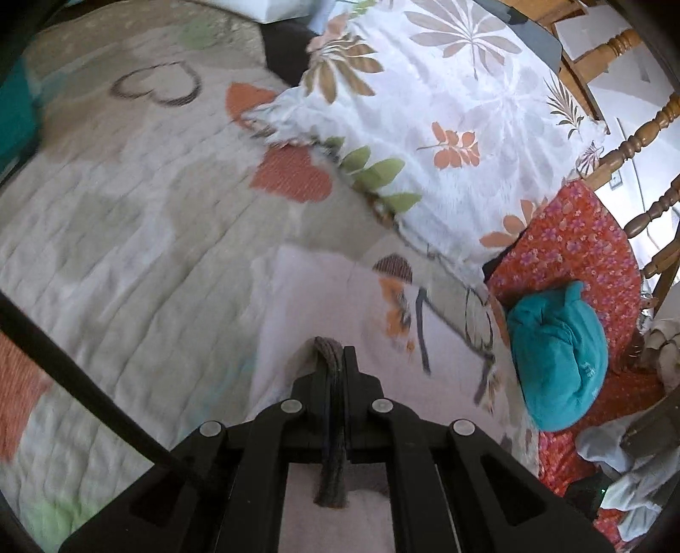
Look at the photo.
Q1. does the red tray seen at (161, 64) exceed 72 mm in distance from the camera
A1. The camera can't see the red tray from here.

Q2. closest to cam between point (539, 371) and point (432, 480)?
A2. point (432, 480)

Q3. the depth at the floral pillow seen at (446, 106)?
A3. around 246 mm

Q4. Are the camera and the quilted bedspread seen at (128, 213) less than 77 mm apart?
A4. no

Q5. Out of point (455, 400) and point (434, 190), which is closer in?
A5. point (455, 400)

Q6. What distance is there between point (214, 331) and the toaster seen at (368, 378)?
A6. The camera can't see the toaster from here.

